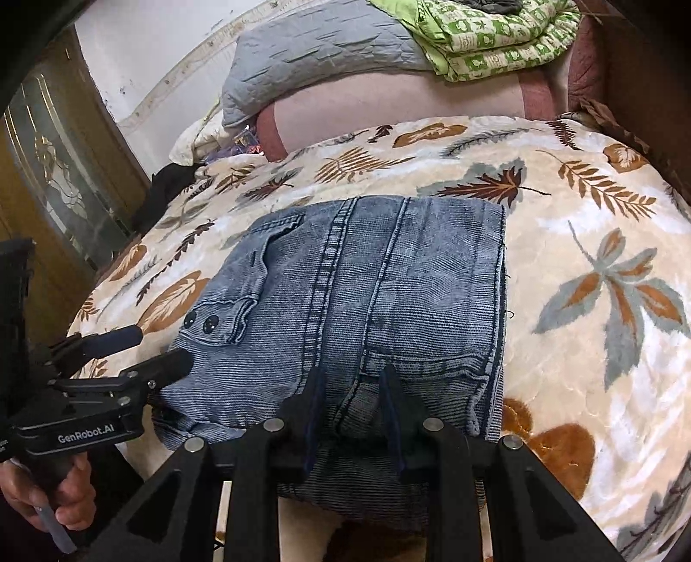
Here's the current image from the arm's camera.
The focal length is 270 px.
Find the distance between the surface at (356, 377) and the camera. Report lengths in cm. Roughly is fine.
12
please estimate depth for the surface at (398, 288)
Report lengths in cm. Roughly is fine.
14
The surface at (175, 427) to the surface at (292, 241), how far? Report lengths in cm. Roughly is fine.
15
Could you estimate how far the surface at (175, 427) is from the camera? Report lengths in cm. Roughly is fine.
13
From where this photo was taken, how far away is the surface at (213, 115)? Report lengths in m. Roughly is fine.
0.63
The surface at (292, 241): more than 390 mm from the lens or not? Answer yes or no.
No.
